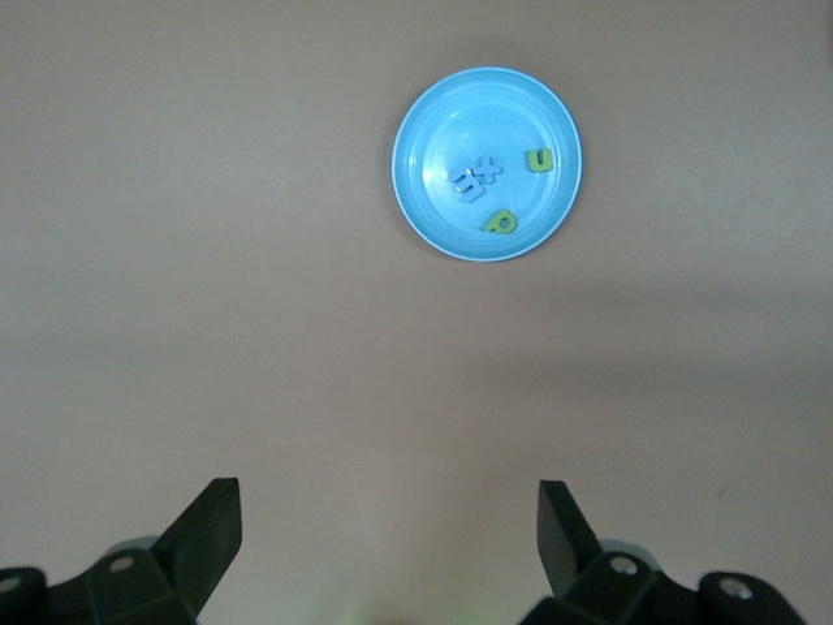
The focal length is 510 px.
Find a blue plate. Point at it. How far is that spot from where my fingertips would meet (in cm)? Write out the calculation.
Where the fingertips would meet: at (388, 508), depth: about 16.4 cm
Blue plate: at (487, 149), depth: about 54.8 cm
Forward = object depth - fingertip depth = 54.8 - 16.4 = 38.4 cm
Right of the fingertips: about 8.3 cm
Down from the fingertips: about -24.6 cm
Total distance = sqrt(forward^2 + right^2 + down^2) = sqrt(38.4^2 + 8.3^2 + (-24.6)^2) = 46.4 cm
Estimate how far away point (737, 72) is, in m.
0.523
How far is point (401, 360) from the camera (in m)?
0.601
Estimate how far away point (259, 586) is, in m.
0.671
